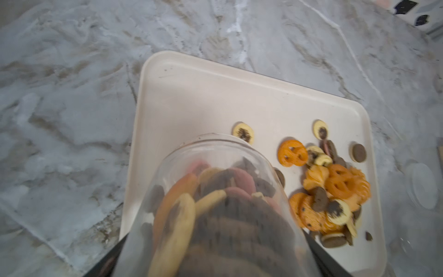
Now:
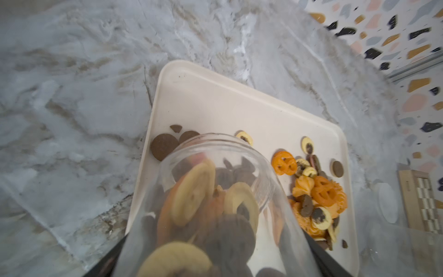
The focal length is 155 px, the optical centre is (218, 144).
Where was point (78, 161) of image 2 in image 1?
[67, 174]
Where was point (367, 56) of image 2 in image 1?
[397, 12]
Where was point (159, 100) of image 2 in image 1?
[144, 100]
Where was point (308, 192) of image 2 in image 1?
[321, 184]
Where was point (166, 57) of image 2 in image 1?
[150, 50]
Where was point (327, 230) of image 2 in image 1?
[345, 225]
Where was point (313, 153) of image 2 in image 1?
[328, 138]
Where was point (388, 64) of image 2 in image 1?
[426, 17]
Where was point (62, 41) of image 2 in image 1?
[37, 49]
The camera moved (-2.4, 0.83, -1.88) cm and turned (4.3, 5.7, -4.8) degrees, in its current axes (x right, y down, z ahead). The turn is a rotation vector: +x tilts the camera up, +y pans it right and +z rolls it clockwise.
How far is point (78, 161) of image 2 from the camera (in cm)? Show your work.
In image 1: (67, 174)
Lens distortion: small
Corrected for the turn = (67, 174) rotated by (-4.3, -5.7, 4.8) degrees = (28, 175)
Parallax in x = 28 − 78 = -50 px
Pixels from centre = 28 − 218 = -190 px
Depth = (focal length × move right − pixels from centre × move ahead) / parallax = (155 × (-2.4) − (-190) × (-1.88)) / (-50) = (-372 − 357.2) / (-50) = -729.2 / (-50) = 14.6 cm
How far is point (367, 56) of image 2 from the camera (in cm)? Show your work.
In image 1: (397, 12)
Lens distortion: small, but non-square pixels can throw off triangulation
Estimated depth ≈ 52.6 cm
